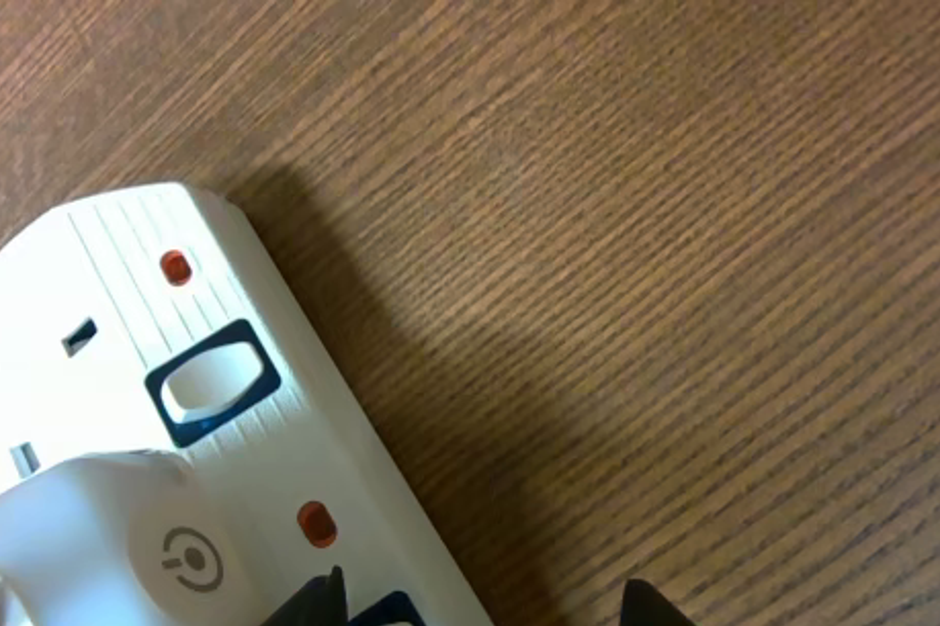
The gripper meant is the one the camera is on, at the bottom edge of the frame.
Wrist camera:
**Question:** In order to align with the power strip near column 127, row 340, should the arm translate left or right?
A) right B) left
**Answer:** B

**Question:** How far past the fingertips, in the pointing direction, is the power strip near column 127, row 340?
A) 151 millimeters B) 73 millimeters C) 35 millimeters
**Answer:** C

